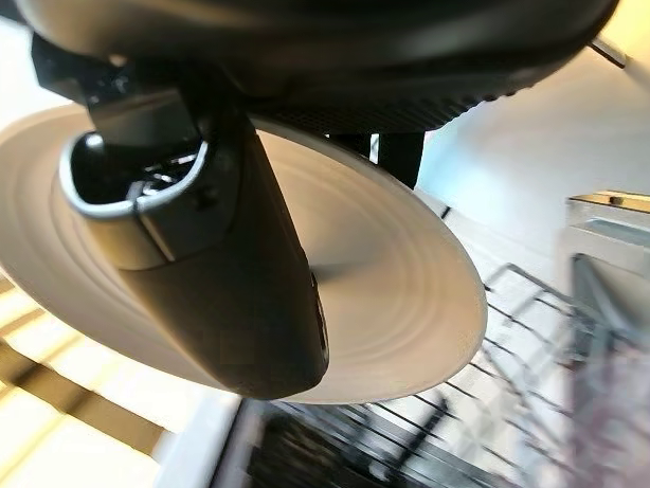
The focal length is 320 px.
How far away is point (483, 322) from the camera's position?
13.1 centimetres

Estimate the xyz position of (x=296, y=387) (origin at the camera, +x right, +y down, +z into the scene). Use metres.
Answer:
(-0.009, 0.044, 0.095)

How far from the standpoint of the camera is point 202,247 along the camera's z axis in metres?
0.06

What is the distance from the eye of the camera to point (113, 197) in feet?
0.20

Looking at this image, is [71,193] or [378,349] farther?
[378,349]

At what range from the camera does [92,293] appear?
0.567ft

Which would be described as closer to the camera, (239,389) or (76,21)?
(76,21)

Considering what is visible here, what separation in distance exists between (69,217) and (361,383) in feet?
0.55

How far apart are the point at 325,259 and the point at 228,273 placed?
7.1 centimetres

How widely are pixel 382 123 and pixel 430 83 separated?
0.02m

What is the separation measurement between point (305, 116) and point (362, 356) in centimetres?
13.9

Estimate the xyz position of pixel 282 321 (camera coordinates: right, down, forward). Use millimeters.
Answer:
(-11, 19, 78)

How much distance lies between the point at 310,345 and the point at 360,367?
10.3cm

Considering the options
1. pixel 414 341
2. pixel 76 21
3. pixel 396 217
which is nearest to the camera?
pixel 76 21

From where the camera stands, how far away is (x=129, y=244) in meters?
0.06

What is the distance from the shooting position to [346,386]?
19.0cm

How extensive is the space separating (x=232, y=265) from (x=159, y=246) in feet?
0.04

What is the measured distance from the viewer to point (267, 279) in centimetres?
7.1

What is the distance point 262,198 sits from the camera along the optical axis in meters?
0.07

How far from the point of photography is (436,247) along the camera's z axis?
0.374ft

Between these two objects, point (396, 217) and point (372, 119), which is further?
point (396, 217)

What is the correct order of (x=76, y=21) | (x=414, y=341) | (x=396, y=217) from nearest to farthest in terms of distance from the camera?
(x=76, y=21)
(x=396, y=217)
(x=414, y=341)

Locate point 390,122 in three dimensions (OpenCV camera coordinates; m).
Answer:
(0.015, -0.029, 0.078)
